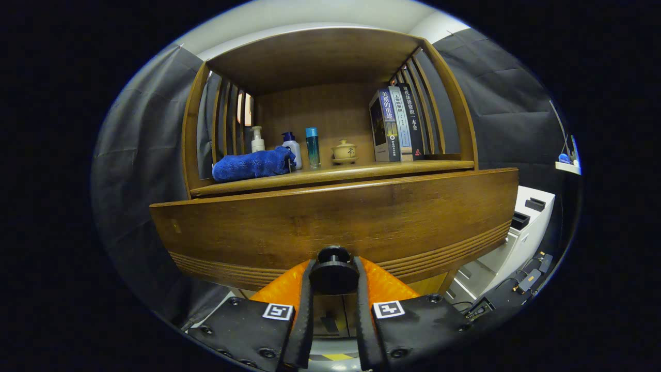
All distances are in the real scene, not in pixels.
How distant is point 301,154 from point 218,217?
48.3 cm

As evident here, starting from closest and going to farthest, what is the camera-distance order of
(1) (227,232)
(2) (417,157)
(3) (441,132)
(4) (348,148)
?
(1) (227,232)
(3) (441,132)
(2) (417,157)
(4) (348,148)

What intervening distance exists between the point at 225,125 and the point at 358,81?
523 mm

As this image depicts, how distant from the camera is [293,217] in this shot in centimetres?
14.9

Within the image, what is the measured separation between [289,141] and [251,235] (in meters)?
0.436

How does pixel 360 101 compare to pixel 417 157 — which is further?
pixel 360 101

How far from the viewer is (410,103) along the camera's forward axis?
15.24 inches

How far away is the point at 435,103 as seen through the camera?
312mm

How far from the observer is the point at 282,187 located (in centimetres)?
24.8

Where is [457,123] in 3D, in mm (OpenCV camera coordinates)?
(254, -164, 249)

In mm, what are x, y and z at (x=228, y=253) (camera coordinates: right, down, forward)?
(-124, 81, 157)

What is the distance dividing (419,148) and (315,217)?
40.5cm

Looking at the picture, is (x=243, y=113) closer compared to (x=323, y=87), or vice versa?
(x=243, y=113)

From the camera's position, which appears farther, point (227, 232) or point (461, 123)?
point (461, 123)

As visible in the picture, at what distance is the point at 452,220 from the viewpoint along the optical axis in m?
0.154

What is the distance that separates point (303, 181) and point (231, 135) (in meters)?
0.352

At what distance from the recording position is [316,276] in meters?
0.108

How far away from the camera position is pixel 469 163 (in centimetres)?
23.8

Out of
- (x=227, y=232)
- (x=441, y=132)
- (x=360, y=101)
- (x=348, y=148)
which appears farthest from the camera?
(x=360, y=101)

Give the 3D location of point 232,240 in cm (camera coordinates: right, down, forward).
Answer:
(-11.1, 6.0, 15.4)

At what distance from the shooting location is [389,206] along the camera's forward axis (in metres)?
0.149

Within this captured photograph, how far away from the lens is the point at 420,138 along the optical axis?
40.9 cm

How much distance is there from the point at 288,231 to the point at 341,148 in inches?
16.09
